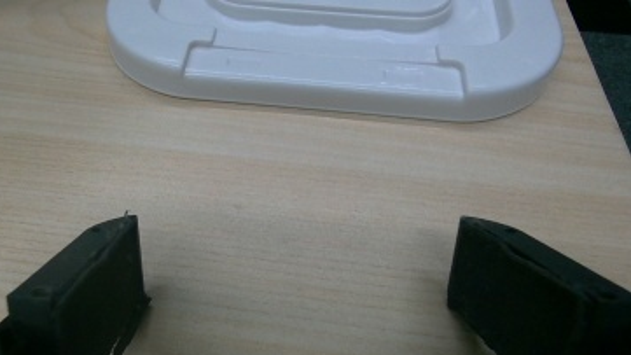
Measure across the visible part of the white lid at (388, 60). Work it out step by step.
Actual span ≈ 15.1 cm
Edges: (116, 60), (556, 60)
Span in pixels = 556 − 116 = 440 px
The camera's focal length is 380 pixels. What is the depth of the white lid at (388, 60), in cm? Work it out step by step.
Distance from the camera = focal length × actual span / span in pixels = 380 × 15.1 / 440 = 13.0 cm
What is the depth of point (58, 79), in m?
0.141
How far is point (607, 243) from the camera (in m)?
0.107
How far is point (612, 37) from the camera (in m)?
1.085
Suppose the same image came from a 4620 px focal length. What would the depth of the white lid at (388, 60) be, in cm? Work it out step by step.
Distance from the camera = focal length × actual span / span in pixels = 4620 × 15.1 / 440 = 158.6 cm
